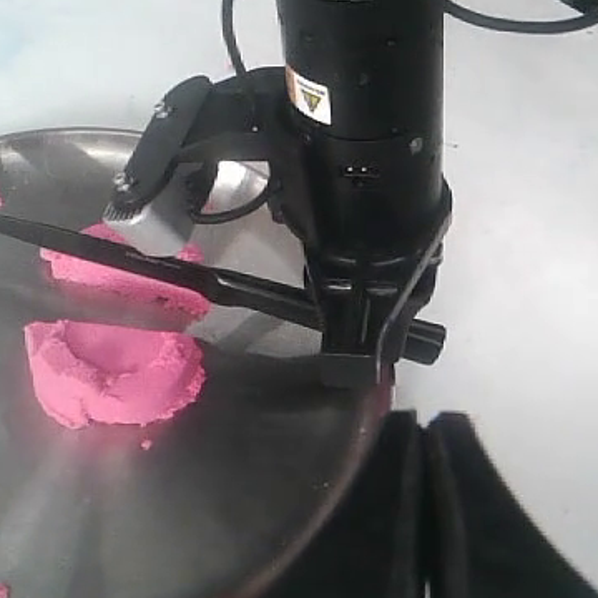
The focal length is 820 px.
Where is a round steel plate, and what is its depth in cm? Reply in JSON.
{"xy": [127, 548], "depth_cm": 33.1}
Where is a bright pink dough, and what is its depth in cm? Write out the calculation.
Pixel: (97, 372)
Edge pixels: (113, 326), (118, 422)
Span in the image = √((118 - 113)² + (422 - 326)²) = 96 px
True span ≈ 4.1 cm
Depth = focal length · true span / span in the image = 820 · 4.1 / 96 = 35.0 cm
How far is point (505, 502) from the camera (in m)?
0.090
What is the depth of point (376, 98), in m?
0.262
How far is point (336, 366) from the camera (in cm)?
31.6
